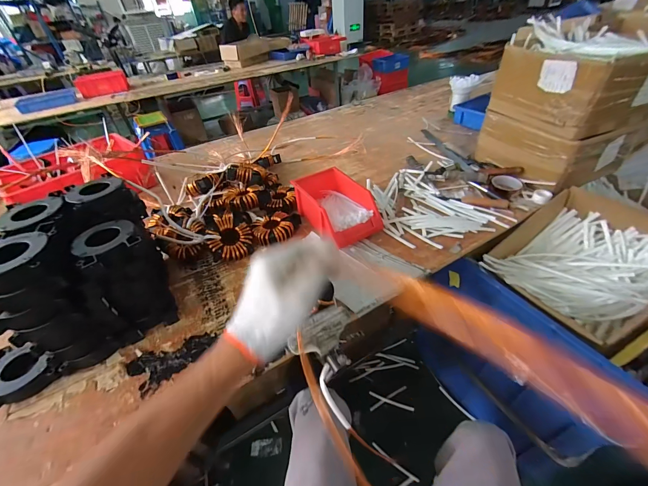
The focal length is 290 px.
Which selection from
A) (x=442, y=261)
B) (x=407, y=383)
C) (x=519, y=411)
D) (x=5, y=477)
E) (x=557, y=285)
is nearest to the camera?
(x=5, y=477)

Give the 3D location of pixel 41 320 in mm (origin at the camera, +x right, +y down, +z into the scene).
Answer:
(-491, 135, 495)

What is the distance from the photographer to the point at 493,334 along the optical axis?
0.86 metres

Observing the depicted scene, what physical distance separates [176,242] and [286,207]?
329 millimetres

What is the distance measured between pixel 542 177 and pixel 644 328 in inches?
19.23

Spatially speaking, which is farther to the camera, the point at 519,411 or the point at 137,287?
the point at 519,411

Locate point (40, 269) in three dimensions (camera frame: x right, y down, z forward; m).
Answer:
(-0.461, 0.043, 0.464)

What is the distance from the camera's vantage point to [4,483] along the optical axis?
45.0 centimetres

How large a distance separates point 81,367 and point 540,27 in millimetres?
1629

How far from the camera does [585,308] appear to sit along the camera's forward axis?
2.589ft

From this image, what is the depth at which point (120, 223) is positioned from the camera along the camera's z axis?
1.946 ft

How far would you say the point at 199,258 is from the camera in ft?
2.56

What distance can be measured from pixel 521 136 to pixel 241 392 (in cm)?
139.8

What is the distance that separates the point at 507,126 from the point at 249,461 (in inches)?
60.82

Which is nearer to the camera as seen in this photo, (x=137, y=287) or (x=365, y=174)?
(x=137, y=287)

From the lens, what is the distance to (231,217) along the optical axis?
0.78 metres

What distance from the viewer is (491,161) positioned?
107.6 centimetres

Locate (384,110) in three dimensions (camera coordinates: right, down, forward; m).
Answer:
(0.368, -0.801, 1.731)

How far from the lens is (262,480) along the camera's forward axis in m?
1.07

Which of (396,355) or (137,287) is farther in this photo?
(396,355)

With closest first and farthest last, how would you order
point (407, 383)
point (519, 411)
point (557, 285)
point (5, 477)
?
point (5, 477)
point (557, 285)
point (519, 411)
point (407, 383)

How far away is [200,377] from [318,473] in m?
0.40

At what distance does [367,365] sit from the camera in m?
1.34
